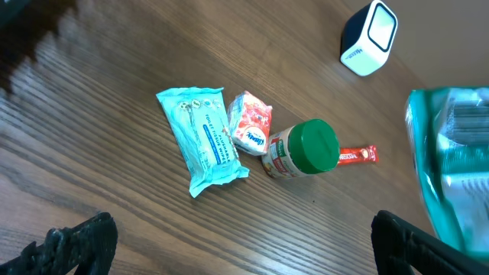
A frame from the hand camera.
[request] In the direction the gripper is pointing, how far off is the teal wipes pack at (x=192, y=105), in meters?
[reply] The axial distance from the jaws to the teal wipes pack at (x=192, y=105) is 0.201 m.
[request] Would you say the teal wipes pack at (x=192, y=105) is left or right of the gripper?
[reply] Relative to my fingers, the teal wipes pack at (x=192, y=105) is on my left.
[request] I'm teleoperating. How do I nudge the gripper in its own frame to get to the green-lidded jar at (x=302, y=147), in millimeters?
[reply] Using the gripper's own axes, the move from the fingertips to the green-lidded jar at (x=302, y=147) is 66 mm right, 62 mm down and 179 mm forward.
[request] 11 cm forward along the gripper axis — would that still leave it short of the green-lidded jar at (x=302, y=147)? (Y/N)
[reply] Y
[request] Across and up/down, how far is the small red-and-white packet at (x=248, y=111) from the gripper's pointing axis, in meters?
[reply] Aligning the claw with the small red-and-white packet at (x=248, y=111) in the tool frame takes 0.005 m right and 0.037 m down.
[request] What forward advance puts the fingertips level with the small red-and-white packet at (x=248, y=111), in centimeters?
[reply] Along where the gripper points, the separation between its tips and the small red-and-white packet at (x=248, y=111) is 22.9 cm.
